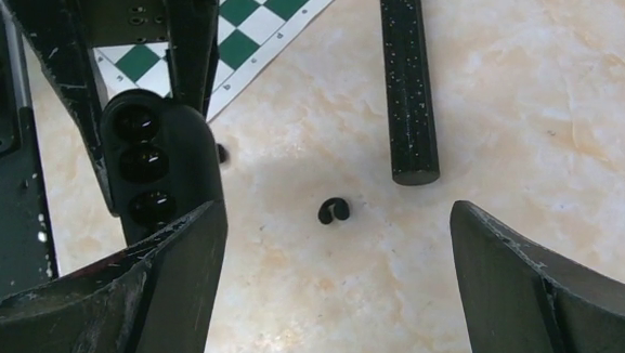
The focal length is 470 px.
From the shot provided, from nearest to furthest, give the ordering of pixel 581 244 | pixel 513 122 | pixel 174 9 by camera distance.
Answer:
1. pixel 174 9
2. pixel 581 244
3. pixel 513 122

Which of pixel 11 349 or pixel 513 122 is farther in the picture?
pixel 513 122

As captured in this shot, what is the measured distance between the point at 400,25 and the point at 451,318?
0.823ft

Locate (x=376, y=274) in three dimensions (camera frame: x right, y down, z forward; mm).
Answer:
(52, 78, 376)

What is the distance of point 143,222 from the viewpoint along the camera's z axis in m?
0.174

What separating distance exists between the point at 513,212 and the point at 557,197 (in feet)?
0.126

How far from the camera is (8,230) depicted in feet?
1.464

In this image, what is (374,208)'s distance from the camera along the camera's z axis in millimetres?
394

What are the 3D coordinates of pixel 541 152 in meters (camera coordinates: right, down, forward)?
(0.195, -0.021, 0.384)

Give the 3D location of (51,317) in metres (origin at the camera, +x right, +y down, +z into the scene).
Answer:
(-0.035, 0.019, 0.066)

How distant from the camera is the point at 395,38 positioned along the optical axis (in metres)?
0.408

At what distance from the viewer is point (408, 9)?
41.1 centimetres

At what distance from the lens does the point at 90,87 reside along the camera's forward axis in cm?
16.6

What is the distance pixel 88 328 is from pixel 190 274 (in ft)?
0.146

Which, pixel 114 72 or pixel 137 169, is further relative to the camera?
pixel 114 72

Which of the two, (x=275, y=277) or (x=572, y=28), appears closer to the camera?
(x=275, y=277)

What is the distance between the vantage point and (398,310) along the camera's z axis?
36.4cm

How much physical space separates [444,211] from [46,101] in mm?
410

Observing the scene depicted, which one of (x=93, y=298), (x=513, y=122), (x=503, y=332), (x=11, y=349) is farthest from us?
(x=513, y=122)

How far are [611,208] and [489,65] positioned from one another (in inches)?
6.38

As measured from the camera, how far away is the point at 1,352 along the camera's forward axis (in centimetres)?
5.6

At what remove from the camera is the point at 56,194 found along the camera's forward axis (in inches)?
17.83

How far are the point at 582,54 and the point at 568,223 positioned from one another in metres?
0.164
